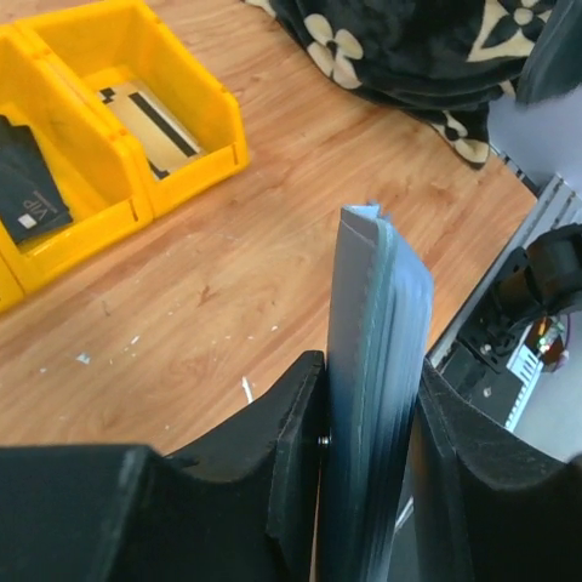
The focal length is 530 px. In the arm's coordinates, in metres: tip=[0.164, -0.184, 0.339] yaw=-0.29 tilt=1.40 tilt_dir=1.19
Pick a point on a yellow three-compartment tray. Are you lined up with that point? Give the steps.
Yellow three-compartment tray: at (27, 69)
Where the gripper would land if lowered straight down: (178, 500)
Offset right in the picture ≈ -0.190 m
Offset up in the picture ≈ 0.303 m
Picture right, in the arm's axes = (cos(yaw), sin(yaw)) = (cos(-0.29), sin(-0.29)) = (0.958, -0.286)
Picture up, in the arm's axes = (-sin(yaw), cos(yaw)) = (0.286, 0.958)
Move = offset right · picture right + offset up · picture up = -0.190 · (0.958, -0.286) + 0.303 · (0.286, 0.958) = (-0.095, 0.345) m
Goal = tip + move = (0.164, -0.184) + (-0.095, 0.345) = (0.069, 0.161) m
Distance to move = √((-0.095)² + 0.345²) = 0.358 m
Lined up (within 0.02 m)? 0.358 ≥ 0.02, so no
